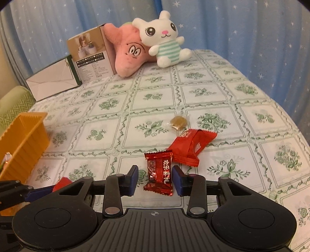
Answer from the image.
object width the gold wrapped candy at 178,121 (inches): 1.0
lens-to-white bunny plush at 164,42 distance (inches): 13.9
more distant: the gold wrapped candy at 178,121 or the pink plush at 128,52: pink plush
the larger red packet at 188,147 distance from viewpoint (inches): 6.5
